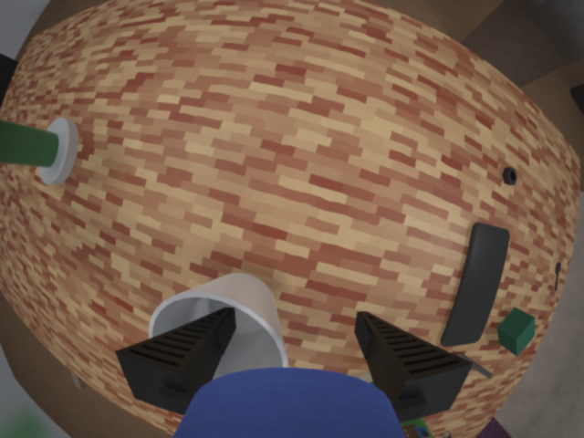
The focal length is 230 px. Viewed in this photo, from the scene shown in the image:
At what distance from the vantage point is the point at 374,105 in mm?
186

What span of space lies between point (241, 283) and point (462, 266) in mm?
219

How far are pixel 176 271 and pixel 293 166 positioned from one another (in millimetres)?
146

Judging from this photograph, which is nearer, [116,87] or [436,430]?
[116,87]

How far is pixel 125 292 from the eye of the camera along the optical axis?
20.0 cm

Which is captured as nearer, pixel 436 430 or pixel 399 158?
pixel 399 158

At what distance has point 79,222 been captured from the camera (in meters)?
0.20

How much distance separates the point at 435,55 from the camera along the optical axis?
7.07 inches

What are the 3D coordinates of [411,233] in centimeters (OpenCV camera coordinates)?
(10.9, 1.3, 19.2)

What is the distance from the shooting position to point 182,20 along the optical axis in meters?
0.18

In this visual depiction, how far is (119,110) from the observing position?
0.617 ft

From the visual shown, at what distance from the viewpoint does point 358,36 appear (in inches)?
7.12

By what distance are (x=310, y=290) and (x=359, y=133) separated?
145mm

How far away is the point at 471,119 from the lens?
18.4cm

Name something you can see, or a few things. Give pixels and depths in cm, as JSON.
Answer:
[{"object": "cup", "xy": [248, 333], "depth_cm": 19.6}, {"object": "pencil", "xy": [476, 366], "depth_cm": 19.4}, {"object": "phone", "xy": [477, 285], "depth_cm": 18.6}, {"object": "nut", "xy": [512, 176], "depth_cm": 18.2}, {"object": "block", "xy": [516, 331], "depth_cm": 16.6}]

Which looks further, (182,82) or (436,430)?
(436,430)

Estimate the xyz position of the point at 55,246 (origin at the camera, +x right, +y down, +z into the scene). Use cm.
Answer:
(-33.3, 3.9, 20.0)

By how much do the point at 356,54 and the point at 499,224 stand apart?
24.5 cm
